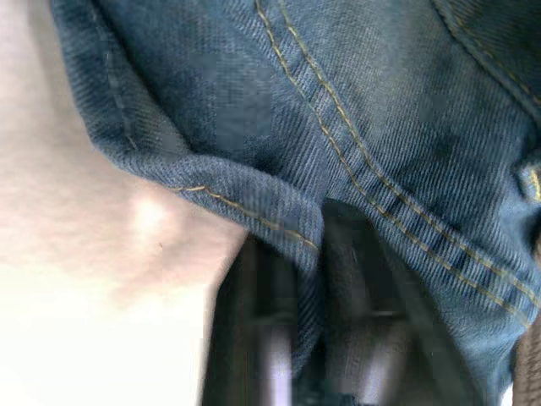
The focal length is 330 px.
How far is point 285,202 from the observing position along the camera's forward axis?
0.221ft

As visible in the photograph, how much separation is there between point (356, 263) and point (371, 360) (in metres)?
0.02

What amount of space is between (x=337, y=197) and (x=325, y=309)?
0.04 metres

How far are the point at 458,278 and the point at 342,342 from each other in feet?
0.17

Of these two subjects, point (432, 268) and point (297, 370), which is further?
point (432, 268)

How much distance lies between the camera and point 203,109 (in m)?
0.08

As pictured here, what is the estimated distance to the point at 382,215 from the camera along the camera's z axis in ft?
0.31

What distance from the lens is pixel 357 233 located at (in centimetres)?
6.5

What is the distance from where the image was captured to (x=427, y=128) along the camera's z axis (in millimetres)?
102

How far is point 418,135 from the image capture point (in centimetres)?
10.1

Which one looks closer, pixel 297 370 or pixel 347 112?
pixel 297 370

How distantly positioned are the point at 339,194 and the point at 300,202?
0.03m

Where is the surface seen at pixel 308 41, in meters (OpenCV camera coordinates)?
(0.011, -0.043, 0.090)

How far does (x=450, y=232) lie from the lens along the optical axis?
9.5 centimetres

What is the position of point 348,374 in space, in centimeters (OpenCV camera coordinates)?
(1.5, 3.3, 6.3)

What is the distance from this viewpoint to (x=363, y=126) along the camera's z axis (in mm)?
98

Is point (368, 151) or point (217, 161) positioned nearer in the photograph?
point (217, 161)

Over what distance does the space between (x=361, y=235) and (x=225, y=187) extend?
29 millimetres

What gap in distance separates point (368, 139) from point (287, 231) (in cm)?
4.8

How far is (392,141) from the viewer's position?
0.10m

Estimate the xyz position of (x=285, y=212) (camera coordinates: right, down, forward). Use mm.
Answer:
(3, 3, 67)
